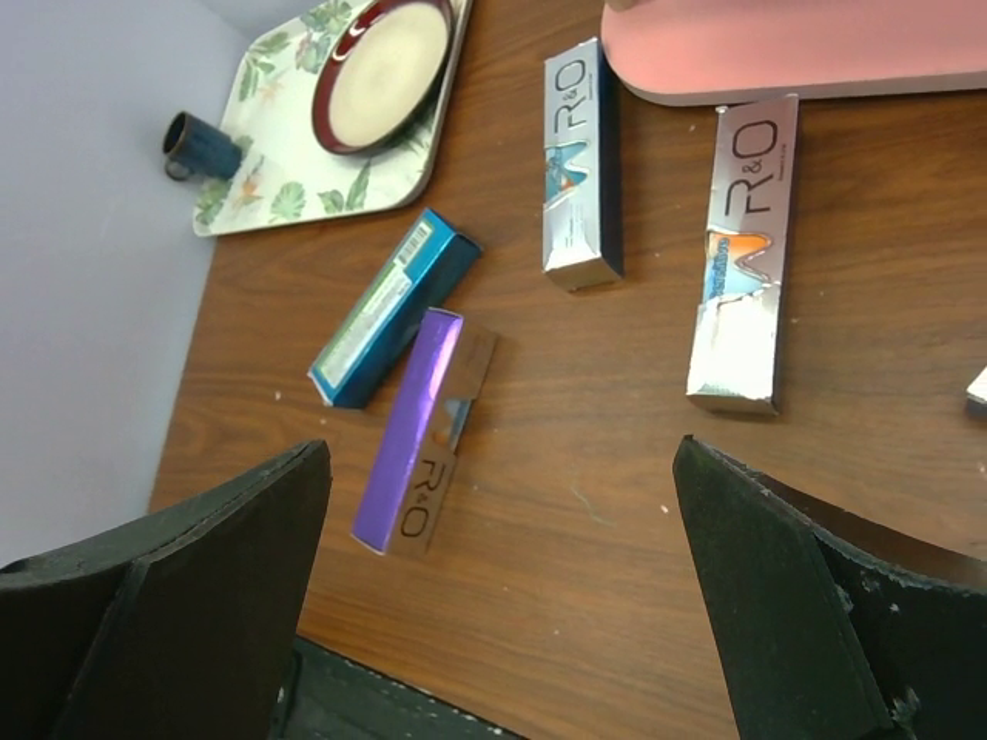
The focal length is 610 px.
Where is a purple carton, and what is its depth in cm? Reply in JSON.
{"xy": [454, 347], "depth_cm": 45.4}
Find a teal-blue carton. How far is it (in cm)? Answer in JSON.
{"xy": [434, 255], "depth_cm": 50.1}
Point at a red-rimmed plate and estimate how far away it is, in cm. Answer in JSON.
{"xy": [381, 70], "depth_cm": 65.3}
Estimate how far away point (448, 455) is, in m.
0.477
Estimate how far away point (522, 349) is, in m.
0.476
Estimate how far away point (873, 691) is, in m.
0.069
